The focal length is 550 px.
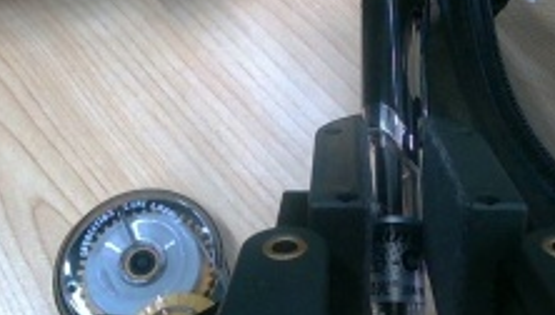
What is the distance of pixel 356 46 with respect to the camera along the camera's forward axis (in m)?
0.23

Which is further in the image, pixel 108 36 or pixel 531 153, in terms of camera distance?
pixel 108 36

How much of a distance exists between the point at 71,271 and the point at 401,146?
0.11 meters

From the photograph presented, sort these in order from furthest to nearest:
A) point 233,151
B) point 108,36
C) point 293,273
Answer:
point 108,36 → point 233,151 → point 293,273

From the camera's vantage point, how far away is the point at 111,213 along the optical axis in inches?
6.75

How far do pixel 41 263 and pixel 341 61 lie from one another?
0.13 m

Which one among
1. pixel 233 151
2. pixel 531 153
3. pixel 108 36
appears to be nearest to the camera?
pixel 531 153

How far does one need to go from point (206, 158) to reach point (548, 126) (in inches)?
5.33

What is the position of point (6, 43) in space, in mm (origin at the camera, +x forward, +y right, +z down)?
(230, -108, -46)

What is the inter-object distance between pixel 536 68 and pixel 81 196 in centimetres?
18.8

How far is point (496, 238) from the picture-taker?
7.3 cm

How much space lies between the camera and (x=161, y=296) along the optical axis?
0.16 meters

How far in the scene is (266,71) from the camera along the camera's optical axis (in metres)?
0.22

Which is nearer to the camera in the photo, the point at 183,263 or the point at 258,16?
the point at 183,263

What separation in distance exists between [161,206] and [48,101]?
75 millimetres

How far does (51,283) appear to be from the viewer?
0.18 meters

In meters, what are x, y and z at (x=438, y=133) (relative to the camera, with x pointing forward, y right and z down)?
(0.094, 0.029, -0.004)

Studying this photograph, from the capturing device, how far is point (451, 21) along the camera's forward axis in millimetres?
132

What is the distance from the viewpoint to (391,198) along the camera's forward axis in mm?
102

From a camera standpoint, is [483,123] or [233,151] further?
[233,151]

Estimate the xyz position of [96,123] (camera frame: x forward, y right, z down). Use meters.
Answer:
(0.210, -0.066, -0.013)

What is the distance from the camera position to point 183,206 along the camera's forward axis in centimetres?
17.5

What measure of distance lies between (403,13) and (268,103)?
0.08 metres
